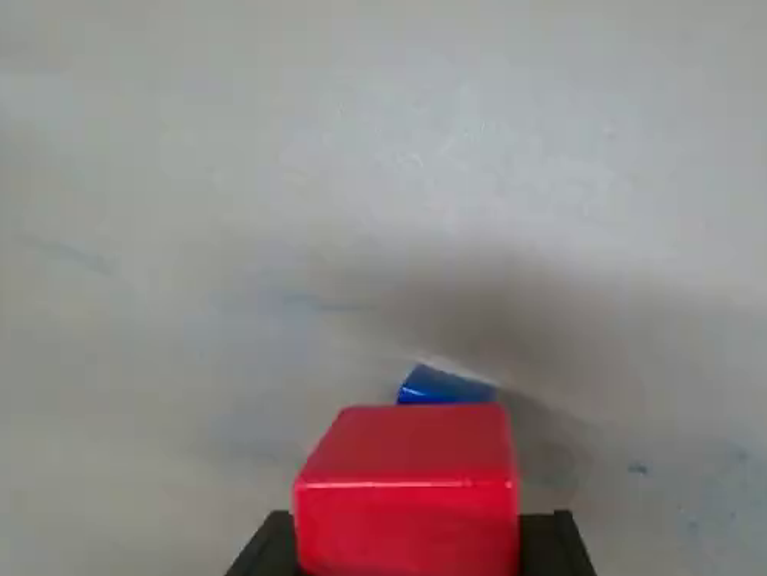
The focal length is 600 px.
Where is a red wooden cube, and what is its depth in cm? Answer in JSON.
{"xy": [408, 524], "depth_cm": 11.7}
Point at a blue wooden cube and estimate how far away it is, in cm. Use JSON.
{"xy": [437, 385], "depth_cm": 21.3}
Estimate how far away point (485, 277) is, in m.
0.224
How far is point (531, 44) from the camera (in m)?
0.209
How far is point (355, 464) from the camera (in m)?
0.124
